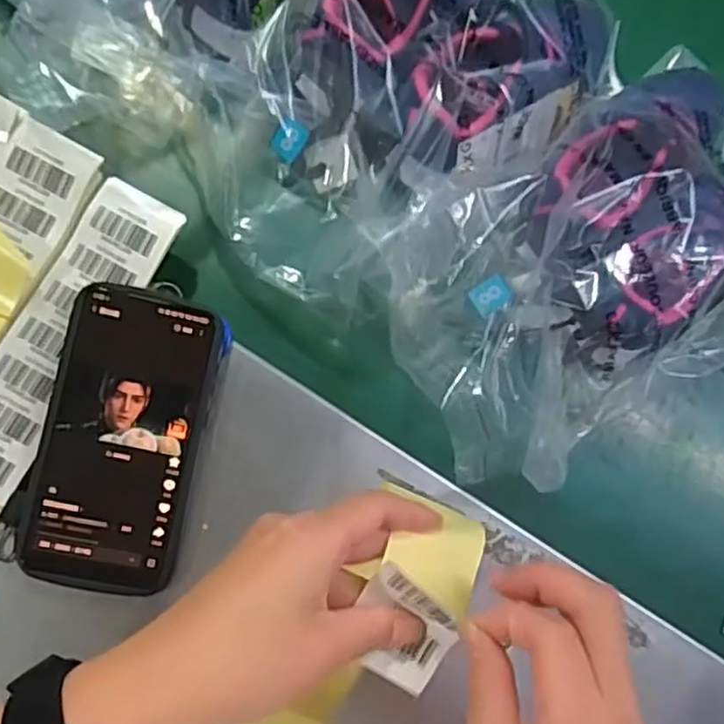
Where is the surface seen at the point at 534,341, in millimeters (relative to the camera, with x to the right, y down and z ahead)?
(106, -9, 432)

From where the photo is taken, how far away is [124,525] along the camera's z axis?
0.370 m

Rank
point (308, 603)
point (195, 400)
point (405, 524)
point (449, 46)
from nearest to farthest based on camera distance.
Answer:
point (308, 603), point (405, 524), point (195, 400), point (449, 46)

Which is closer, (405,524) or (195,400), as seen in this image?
(405,524)

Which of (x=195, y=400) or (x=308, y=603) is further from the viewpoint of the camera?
(x=195, y=400)

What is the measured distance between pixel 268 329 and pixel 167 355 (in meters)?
0.080

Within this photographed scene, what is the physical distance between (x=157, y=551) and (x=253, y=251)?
18.8 centimetres

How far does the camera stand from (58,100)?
15.23 inches

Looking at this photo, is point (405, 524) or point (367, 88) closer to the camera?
point (405, 524)

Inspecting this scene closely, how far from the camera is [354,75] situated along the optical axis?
425 millimetres

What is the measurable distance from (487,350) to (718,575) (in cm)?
26.2

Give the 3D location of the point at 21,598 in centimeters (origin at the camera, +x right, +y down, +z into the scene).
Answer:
(-25.6, 18.1, 49.8)

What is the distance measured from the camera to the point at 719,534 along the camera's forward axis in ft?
1.495

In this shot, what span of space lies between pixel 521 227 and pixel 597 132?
0.070 m

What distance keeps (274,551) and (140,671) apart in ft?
0.216

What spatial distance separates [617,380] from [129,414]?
308mm

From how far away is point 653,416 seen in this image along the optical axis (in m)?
0.469

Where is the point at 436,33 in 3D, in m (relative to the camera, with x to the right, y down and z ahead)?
(0.043, -0.182, 0.432)

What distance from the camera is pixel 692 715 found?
398 mm

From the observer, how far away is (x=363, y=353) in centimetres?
45.3

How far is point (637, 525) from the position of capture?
449 mm

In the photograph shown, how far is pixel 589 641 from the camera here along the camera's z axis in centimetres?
25.6

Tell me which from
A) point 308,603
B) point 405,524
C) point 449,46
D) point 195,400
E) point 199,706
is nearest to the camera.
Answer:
point 199,706
